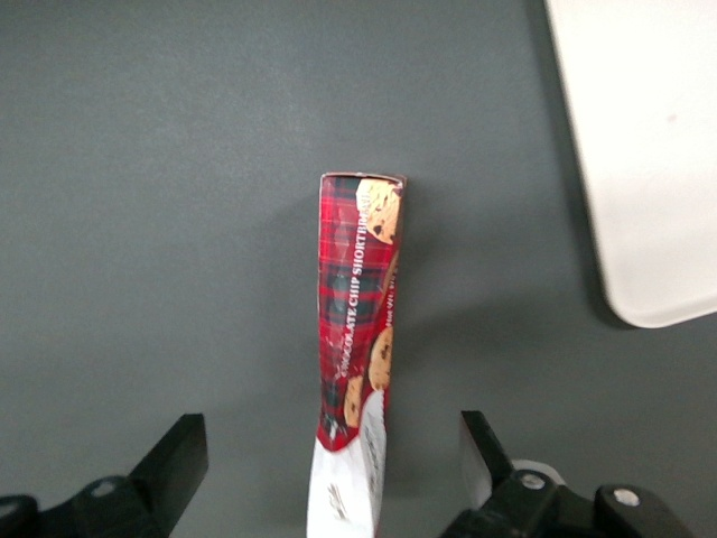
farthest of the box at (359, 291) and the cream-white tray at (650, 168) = cream-white tray
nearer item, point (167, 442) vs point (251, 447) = point (167, 442)
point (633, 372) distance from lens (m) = 0.321
